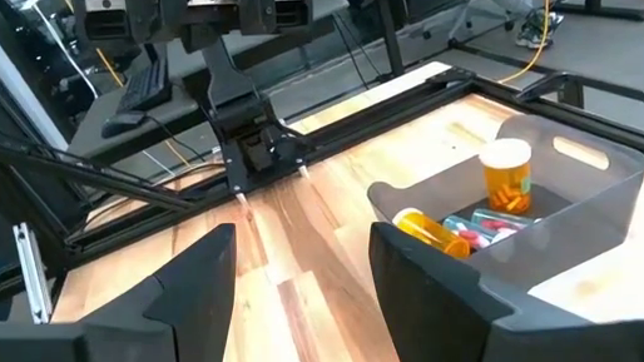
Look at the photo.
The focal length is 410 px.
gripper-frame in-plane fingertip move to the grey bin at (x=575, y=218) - 22.5 cm to the right, 9.0 cm down
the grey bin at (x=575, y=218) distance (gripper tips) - 30.3 cm
